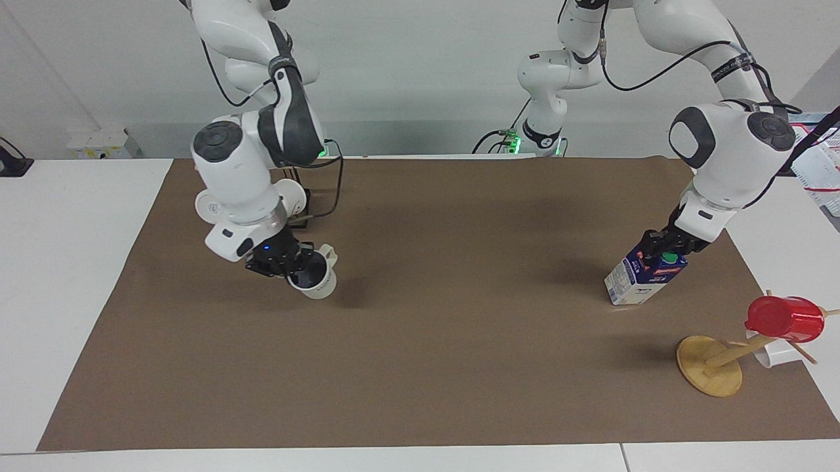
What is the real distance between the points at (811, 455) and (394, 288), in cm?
90.5
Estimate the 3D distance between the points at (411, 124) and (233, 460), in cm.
153.9
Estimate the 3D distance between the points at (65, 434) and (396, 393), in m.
0.641
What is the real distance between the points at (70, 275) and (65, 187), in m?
0.331
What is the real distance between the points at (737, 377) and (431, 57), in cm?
144.1
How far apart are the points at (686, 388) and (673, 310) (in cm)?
18.7
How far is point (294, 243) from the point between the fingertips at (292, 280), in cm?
12.3
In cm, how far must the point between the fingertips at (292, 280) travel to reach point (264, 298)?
18.6
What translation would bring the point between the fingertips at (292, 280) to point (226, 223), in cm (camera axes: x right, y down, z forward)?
-4.5, -11.2, -18.8
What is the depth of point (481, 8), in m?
1.494
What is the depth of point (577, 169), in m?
1.218
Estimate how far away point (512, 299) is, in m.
0.969
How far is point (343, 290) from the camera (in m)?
0.974
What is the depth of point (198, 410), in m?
0.811
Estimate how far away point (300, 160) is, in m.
0.649
